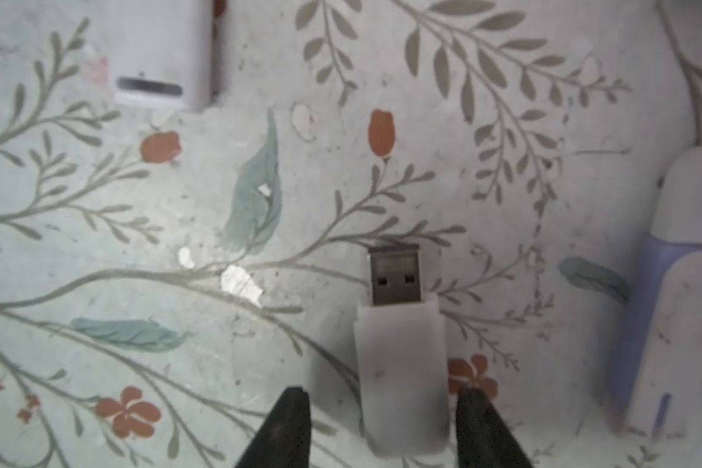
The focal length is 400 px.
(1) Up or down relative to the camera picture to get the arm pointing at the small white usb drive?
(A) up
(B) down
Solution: A
